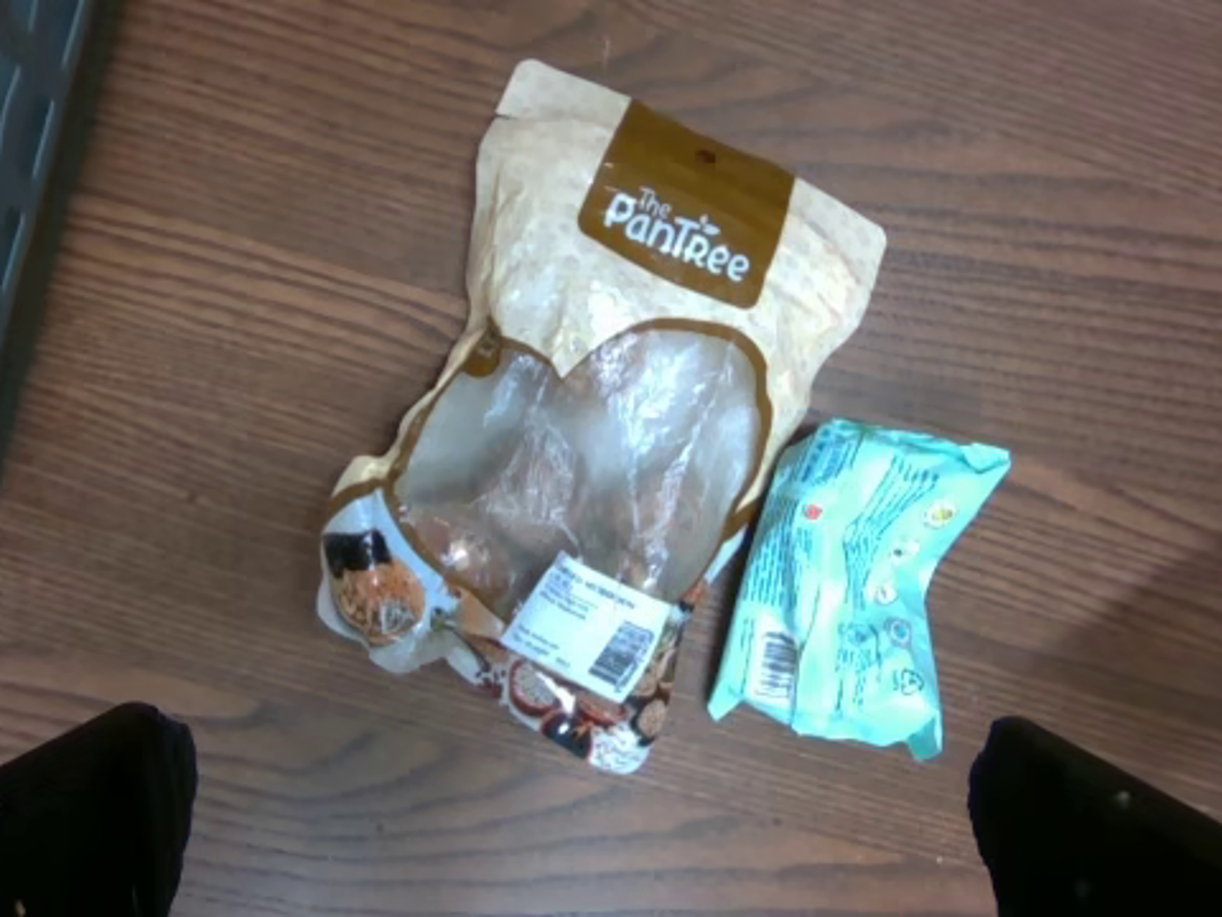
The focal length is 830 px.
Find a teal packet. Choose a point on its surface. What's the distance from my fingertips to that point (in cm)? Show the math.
Where the fingertips would meet: pixel (567, 753), depth ≈ 9.5 cm
Teal packet: pixel (882, 492), depth ≈ 28.5 cm
Ahead = object depth - fingertip depth = 28.5 - 9.5 = 19.0 cm
Right of the fingertips ≈ 10.7 cm
Down from the fingertips ≈ -2.3 cm
Distance = √(ahead² + right² + down²) = √(19.0² + 10.7² + (-2.3)²) = 21.9 cm
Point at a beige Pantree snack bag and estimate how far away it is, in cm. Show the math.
Pixel: (530, 536)
Edge pixels: (463, 672), (713, 140)
Size in pixels = √((713 - 463)² + (672 - 140)²) = 588 px
Actual size ≈ 21.2 cm
Depth = focal length · actual size / size in pixels = 830 · 21.2 / 588 = 29.9 cm
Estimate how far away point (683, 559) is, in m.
0.289
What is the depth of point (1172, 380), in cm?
33.2
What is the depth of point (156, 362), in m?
0.299
